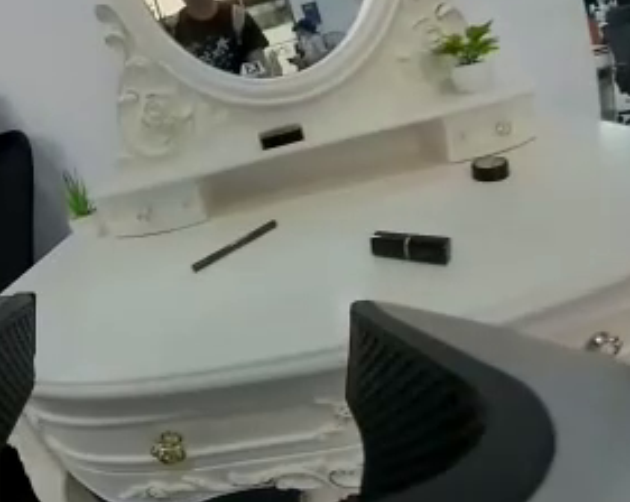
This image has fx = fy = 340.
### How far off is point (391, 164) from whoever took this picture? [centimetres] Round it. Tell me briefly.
Around 58 centimeters.

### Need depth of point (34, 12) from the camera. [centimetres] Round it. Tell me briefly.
Depth: 42 centimeters.

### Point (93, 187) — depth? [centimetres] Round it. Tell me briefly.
62 centimeters.

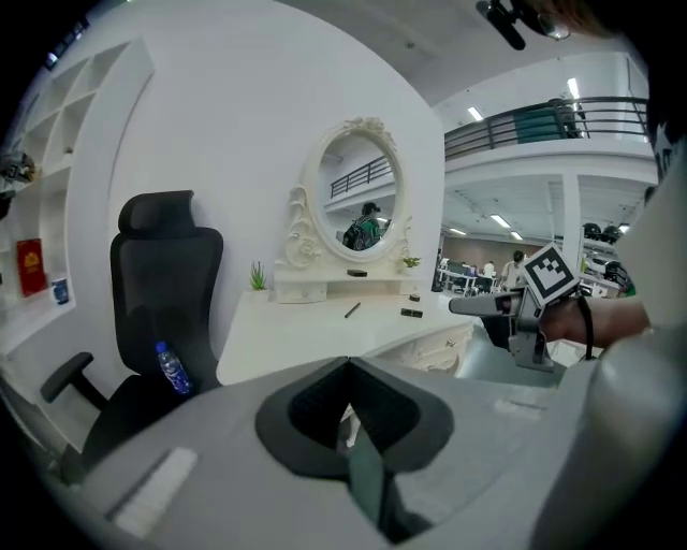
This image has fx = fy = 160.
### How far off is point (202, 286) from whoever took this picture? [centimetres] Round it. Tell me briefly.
Around 44 centimeters.

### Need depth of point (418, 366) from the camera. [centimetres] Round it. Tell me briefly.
Depth: 49 centimeters.

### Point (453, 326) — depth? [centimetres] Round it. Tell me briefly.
50 centimeters.

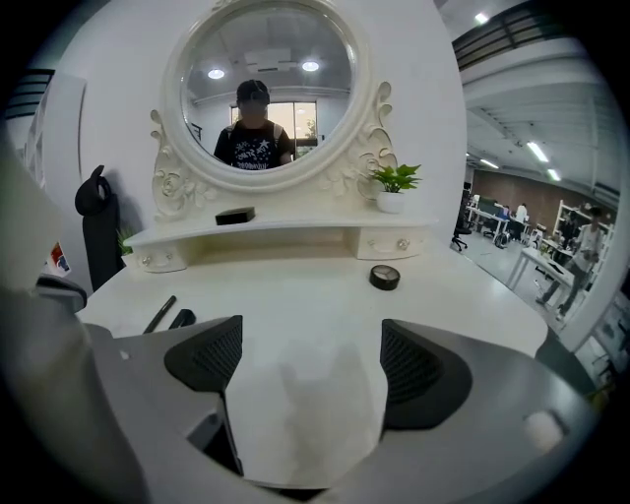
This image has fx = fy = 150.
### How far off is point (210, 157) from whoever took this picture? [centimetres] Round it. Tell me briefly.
Around 27 centimeters.

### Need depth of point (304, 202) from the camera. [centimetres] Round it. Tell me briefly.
Depth: 35 centimeters.

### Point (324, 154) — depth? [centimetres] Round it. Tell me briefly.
29 centimeters.

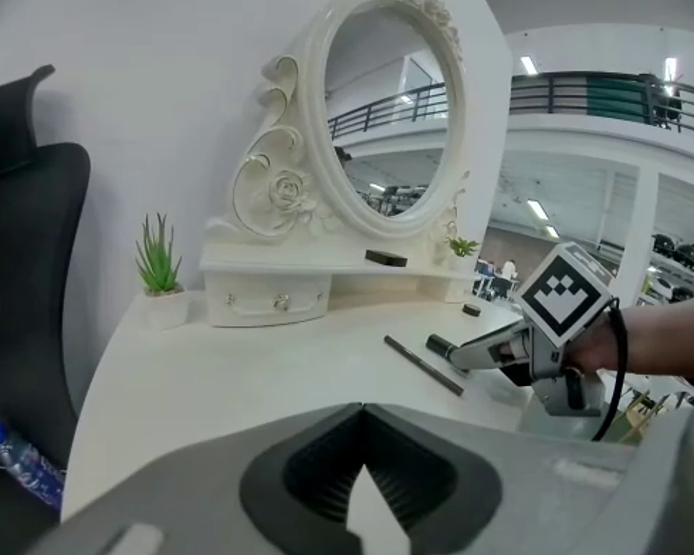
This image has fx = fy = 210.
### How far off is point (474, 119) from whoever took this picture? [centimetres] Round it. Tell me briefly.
Around 56 centimeters.

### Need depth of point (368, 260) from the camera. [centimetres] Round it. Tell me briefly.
Depth: 42 centimeters.

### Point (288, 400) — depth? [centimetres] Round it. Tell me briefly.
17 centimeters.

